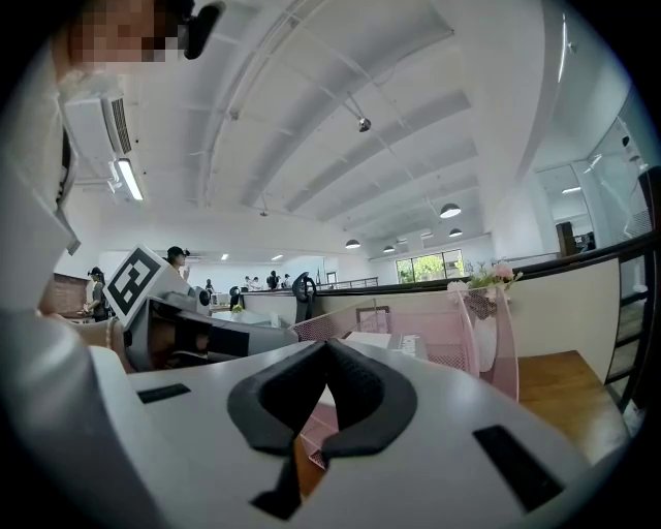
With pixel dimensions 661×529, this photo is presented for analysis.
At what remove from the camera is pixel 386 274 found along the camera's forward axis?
549.2cm

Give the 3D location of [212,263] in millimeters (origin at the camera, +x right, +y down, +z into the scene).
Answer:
(-3911, 58, 4506)

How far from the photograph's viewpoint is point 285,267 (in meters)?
5.215

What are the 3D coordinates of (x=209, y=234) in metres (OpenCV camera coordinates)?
(-3.497, -0.822, 3.855)

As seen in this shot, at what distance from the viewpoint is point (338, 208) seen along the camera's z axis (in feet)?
16.027

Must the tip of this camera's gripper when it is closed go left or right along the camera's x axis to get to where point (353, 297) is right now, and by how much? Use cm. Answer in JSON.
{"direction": "right", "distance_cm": 13.8}

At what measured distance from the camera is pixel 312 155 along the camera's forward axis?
9.532 feet

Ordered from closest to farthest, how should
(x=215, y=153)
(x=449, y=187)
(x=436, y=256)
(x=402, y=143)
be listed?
(x=215, y=153)
(x=402, y=143)
(x=449, y=187)
(x=436, y=256)

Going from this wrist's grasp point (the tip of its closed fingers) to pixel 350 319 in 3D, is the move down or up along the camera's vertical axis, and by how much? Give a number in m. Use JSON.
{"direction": "down", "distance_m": 0.076}

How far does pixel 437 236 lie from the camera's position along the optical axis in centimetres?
500.8

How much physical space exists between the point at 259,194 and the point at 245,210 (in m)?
1.011

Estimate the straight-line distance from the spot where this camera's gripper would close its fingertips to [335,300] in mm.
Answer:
836

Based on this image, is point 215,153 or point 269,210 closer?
point 215,153

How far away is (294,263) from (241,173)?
3232mm

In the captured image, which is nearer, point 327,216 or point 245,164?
point 245,164

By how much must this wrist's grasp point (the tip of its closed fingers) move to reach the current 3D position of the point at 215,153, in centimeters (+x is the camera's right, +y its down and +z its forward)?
(-185.6, -183.4, 179.7)

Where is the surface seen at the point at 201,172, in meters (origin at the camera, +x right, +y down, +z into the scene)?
(-2.506, -1.777, 2.307)

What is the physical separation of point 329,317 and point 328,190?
435.3 centimetres

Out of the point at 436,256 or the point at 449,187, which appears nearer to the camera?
the point at 449,187

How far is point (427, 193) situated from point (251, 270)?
606.0 cm

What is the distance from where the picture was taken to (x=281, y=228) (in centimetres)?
492.0

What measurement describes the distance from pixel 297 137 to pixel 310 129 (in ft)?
1.054

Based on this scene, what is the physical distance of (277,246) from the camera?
4.794 metres

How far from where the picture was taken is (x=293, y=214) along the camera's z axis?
5014 mm

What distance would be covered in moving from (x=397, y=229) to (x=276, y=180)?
4.541m

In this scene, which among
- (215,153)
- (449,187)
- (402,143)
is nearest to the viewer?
(215,153)

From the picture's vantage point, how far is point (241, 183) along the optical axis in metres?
3.187
